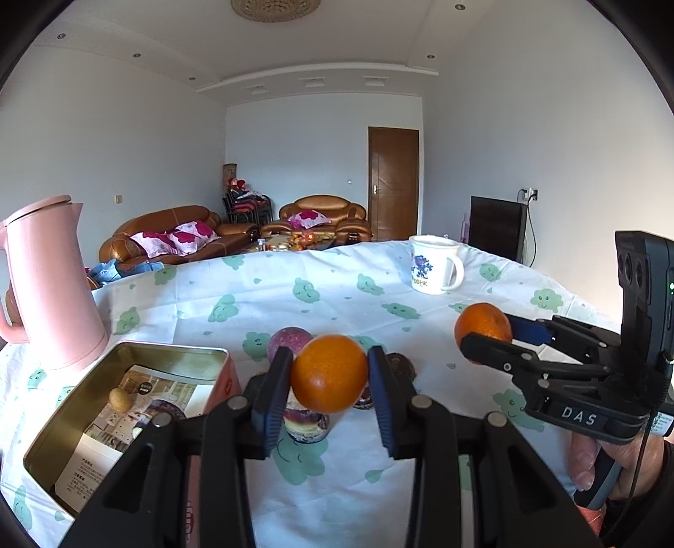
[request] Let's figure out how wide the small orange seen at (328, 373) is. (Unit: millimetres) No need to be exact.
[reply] 33 millimeters
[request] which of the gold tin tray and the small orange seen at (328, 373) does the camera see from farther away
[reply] the gold tin tray
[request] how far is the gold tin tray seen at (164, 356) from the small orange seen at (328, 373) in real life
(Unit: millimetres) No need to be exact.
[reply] 217 millimeters
